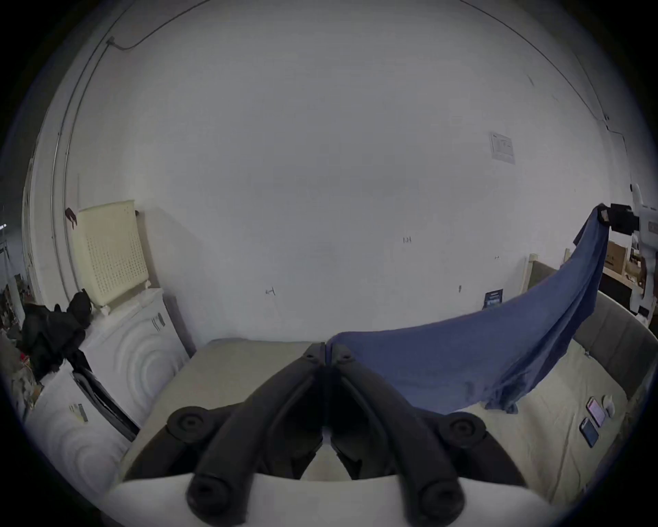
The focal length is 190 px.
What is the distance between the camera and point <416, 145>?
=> 68.8 cm
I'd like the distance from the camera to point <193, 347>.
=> 99.1 cm
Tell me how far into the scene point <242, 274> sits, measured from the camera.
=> 84.6 cm
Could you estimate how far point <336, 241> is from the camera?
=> 80.8 cm
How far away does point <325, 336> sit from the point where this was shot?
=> 93.9 cm
